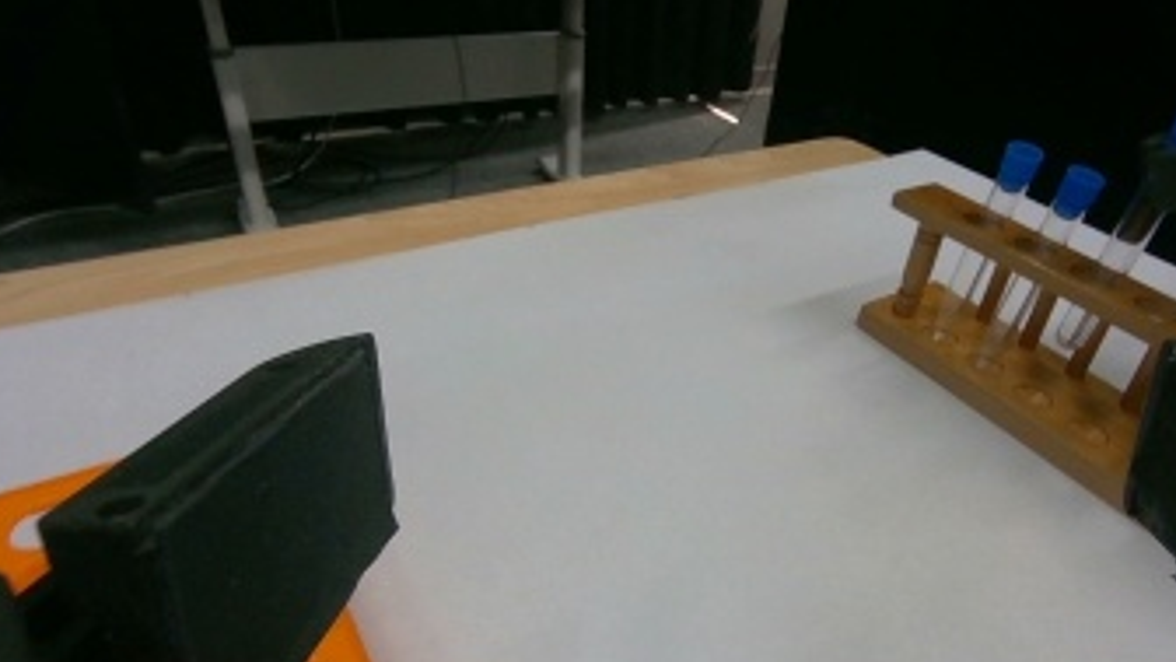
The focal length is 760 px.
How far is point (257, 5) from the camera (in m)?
1.72
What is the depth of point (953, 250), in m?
0.54
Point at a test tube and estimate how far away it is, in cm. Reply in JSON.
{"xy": [1023, 155], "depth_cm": 34.9}
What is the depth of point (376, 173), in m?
1.96
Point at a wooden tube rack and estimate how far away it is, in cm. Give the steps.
Position in the image: (1065, 411)
Edges: (1079, 481), (1168, 298)
Size in pixels = √((1168 - 1079)² + (481 - 298)²) = 203 px
True size ≈ 9.1 cm
Distance = focal length · true size / size in pixels = 760 · 9.1 / 203 = 34.1 cm
